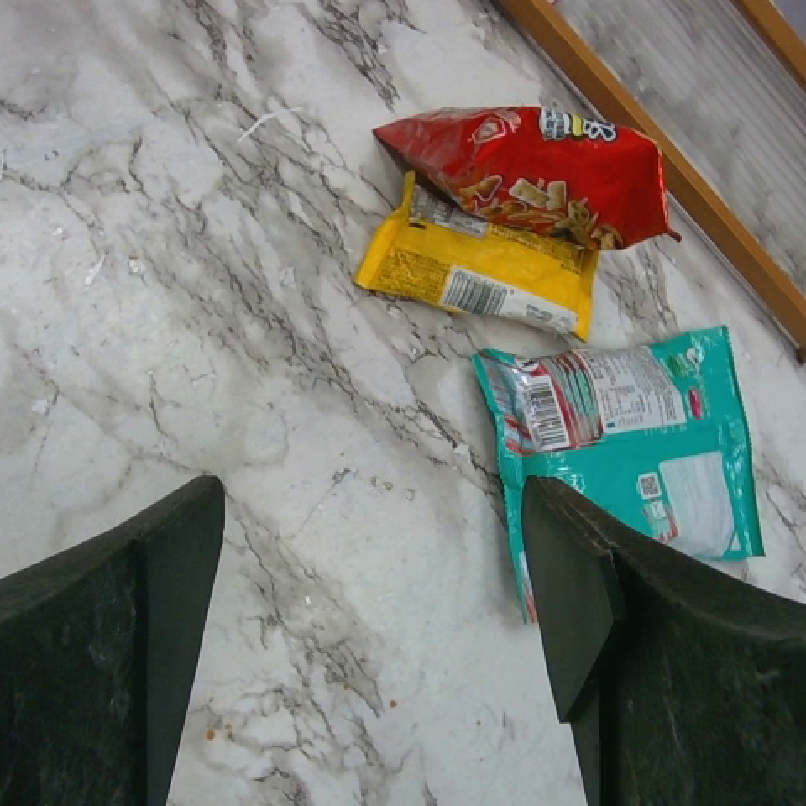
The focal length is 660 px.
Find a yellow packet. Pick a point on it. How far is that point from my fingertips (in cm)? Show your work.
Where the fingertips would meet: at (372, 487), depth ≈ 14.9 cm
Yellow packet: at (439, 256), depth ≈ 32.5 cm
Ahead = object depth - fingertip depth = 32.5 - 14.9 = 17.6 cm
Right of the fingertips ≈ 2.5 cm
Down from the fingertips ≈ -9.2 cm
Distance = √(ahead² + right² + down²) = √(17.6² + 2.5² + (-9.2)²) = 20.0 cm
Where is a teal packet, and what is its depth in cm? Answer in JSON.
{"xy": [640, 427], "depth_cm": 33.8}
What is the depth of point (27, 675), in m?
0.069
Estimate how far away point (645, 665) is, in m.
0.078
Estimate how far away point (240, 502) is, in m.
0.295
